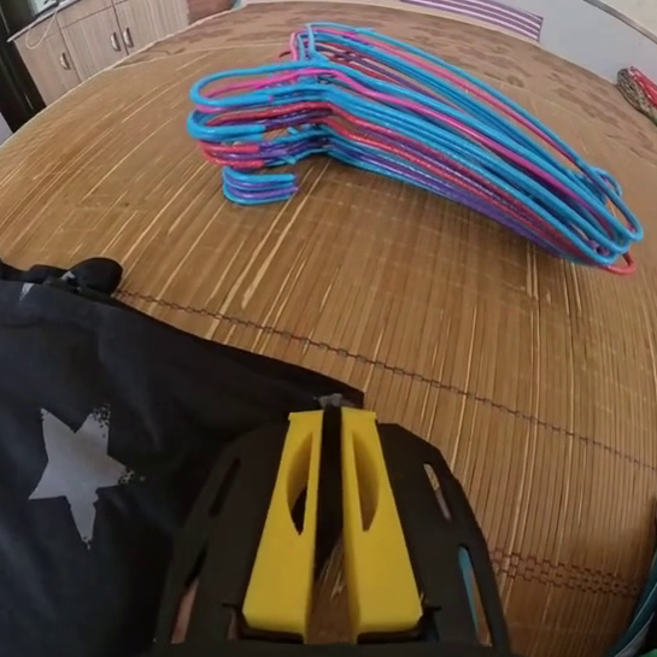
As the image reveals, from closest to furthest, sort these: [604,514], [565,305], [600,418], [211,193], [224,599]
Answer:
[224,599]
[604,514]
[600,418]
[565,305]
[211,193]

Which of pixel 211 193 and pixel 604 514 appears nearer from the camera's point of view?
pixel 604 514

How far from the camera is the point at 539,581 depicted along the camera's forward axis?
0.442 ft

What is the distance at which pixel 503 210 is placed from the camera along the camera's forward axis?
0.242m

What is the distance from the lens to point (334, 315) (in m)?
0.222

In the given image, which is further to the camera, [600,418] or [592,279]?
[592,279]

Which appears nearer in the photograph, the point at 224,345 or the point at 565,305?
the point at 224,345

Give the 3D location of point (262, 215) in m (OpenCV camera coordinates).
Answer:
(-0.053, -0.095, 0.275)

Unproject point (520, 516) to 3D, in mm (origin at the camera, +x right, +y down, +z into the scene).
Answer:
(114, 103, 156)

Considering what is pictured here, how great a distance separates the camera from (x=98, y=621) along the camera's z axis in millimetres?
95

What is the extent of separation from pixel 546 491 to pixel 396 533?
0.163m

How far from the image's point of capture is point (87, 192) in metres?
0.319

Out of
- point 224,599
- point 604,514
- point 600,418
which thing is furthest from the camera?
point 600,418

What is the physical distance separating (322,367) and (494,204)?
0.183m

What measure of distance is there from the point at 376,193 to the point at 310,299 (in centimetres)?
13.4

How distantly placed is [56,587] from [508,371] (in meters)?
0.296

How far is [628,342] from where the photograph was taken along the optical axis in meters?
0.230

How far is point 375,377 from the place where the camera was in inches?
7.84

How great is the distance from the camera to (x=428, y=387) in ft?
0.648

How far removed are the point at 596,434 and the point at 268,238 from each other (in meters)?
0.279

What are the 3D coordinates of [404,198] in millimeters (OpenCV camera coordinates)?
(66, -119, 296)

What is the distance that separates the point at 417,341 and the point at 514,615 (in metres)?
0.178

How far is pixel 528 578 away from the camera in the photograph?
0.136 m
